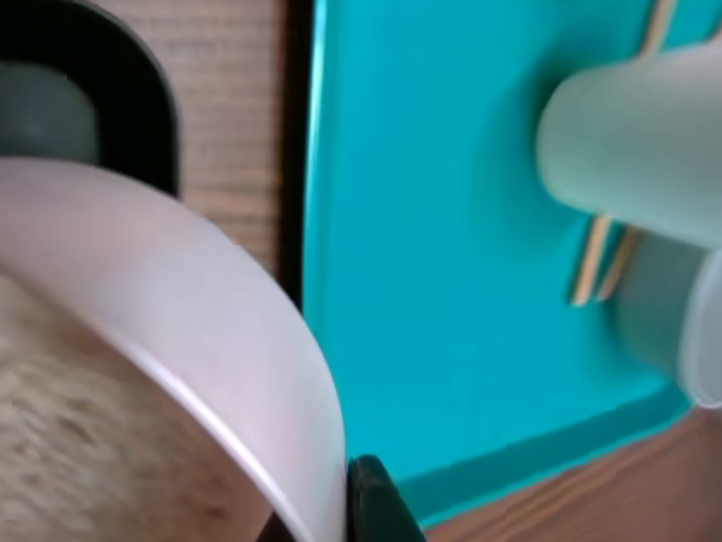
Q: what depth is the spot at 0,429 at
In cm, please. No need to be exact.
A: 11
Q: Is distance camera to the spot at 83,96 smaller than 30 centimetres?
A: yes
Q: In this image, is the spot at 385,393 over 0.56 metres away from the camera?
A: no
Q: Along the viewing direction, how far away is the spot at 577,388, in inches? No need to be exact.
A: 12
